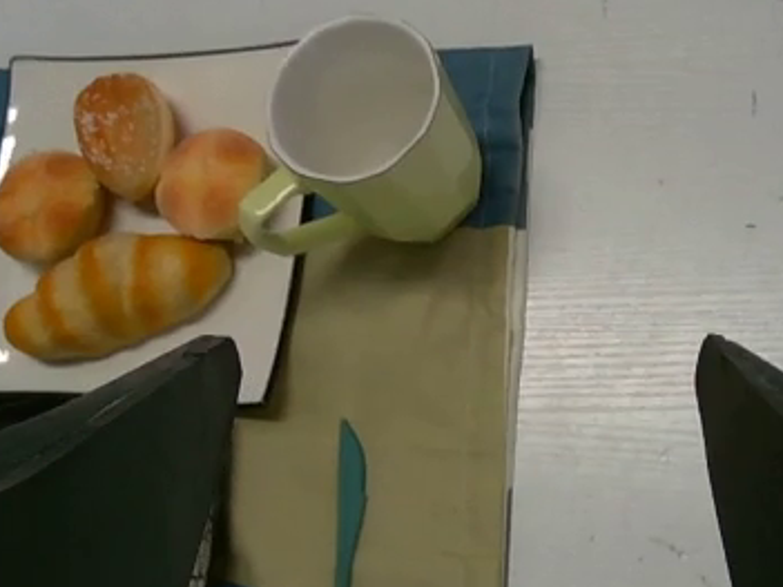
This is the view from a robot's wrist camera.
If someone looks at this photo as it is, which side, left or right, should they search for the white square plate at (213, 88)?
[A] left
[B] right
Answer: A
Measuring x from the photo's centre, increasing to the left, is the white square plate at (213, 88)'s horizontal error negative or positive?
[A] positive
[B] negative
Answer: A
